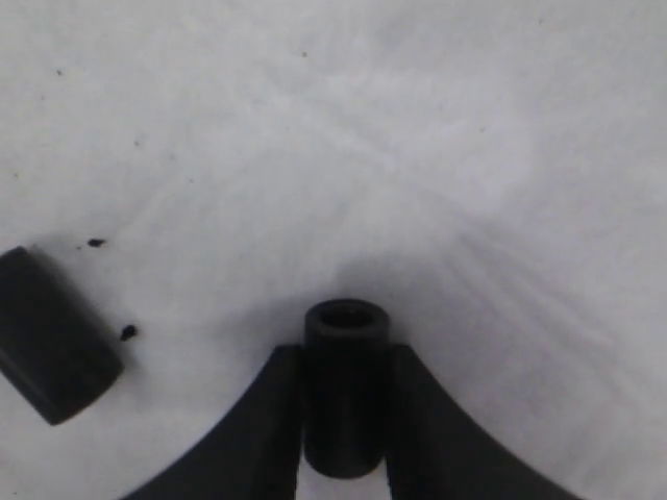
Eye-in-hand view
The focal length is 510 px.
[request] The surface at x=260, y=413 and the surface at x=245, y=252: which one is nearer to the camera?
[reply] The surface at x=260, y=413.
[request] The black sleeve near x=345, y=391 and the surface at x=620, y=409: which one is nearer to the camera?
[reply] The black sleeve near x=345, y=391.
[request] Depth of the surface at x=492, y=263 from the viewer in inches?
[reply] 4 in.
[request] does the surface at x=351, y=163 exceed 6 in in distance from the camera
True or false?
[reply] False.
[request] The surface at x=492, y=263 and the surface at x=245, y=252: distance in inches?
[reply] 2 in.
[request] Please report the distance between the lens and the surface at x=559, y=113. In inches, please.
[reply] 4 in.
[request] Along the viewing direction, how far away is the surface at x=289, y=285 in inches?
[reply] 4 in.
